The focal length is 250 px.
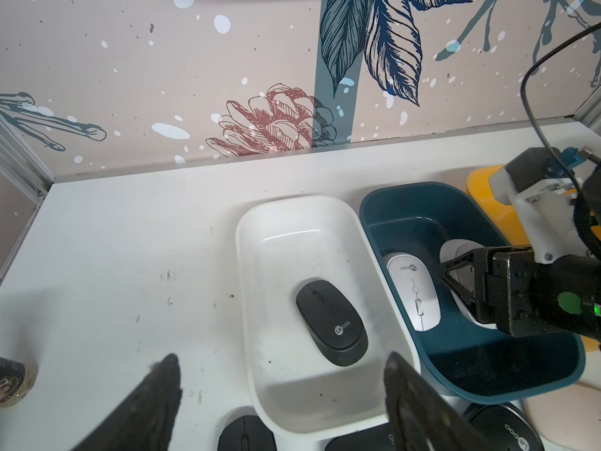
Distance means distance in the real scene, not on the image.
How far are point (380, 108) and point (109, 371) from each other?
1.974 feet

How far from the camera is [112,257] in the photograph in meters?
0.360

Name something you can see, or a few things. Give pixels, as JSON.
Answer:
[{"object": "white bin", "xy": [246, 273]}]

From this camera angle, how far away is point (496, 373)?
306mm

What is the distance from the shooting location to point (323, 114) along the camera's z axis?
0.515m

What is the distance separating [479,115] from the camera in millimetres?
604

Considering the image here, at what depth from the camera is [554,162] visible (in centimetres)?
22.7

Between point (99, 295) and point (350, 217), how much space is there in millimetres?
359

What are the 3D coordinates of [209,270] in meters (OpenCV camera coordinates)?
(-0.134, 0.061, 0.358)

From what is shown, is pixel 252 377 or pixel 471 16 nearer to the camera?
pixel 252 377

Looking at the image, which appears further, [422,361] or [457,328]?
[457,328]

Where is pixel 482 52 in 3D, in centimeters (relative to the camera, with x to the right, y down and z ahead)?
(34.1, -30.5, 50.0)

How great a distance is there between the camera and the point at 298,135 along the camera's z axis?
1.752ft

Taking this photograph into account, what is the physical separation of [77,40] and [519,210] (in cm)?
57.7

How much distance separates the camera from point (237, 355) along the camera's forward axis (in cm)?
29.9

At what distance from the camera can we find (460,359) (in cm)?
31.2

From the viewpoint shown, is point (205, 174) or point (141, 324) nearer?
point (141, 324)

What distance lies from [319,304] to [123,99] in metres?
0.444
